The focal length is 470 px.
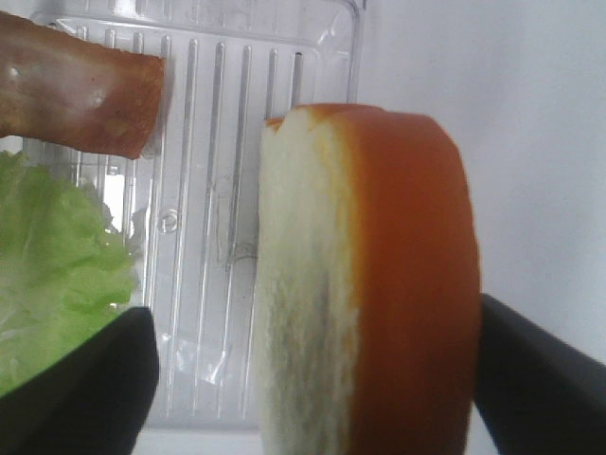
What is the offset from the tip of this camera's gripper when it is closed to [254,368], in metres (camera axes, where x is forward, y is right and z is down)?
(0.095, -0.022, 0.040)

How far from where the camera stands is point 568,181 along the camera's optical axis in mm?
220

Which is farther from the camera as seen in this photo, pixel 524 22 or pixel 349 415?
pixel 524 22

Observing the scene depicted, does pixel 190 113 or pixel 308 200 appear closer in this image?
pixel 308 200

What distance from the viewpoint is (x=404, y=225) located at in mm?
76

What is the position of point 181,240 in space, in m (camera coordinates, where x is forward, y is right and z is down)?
(0.206, -0.053, 0.013)

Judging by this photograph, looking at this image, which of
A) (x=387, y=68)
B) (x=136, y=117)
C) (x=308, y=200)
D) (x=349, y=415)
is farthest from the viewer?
(x=387, y=68)

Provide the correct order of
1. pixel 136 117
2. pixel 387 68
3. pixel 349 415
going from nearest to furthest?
pixel 349 415 → pixel 136 117 → pixel 387 68

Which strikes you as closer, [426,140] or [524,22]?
[426,140]

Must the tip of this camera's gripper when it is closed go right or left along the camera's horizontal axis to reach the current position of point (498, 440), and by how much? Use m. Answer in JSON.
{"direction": "right", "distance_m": 0.042}

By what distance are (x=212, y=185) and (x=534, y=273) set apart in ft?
0.505

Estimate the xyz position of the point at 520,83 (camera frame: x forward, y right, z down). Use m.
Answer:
(0.213, 0.097, -0.057)

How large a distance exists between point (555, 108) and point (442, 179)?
0.553 ft

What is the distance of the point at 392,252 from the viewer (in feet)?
0.247

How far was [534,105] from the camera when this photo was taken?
215mm

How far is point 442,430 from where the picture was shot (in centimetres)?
7.8

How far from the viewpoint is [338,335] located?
81mm

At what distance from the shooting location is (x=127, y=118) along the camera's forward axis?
18.7cm

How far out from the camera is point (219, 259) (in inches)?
8.21

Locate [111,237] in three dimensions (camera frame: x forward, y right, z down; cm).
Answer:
(19.7, -7.9, 1.1)

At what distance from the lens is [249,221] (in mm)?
208

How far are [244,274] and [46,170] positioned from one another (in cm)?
9.0

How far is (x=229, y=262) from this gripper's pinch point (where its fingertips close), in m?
0.095

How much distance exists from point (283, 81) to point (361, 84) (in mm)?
34

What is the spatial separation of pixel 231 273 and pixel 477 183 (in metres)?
0.118

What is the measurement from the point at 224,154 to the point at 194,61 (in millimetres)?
41

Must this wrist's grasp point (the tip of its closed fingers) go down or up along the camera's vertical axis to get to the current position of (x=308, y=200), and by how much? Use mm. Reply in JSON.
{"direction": "up", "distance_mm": 33}
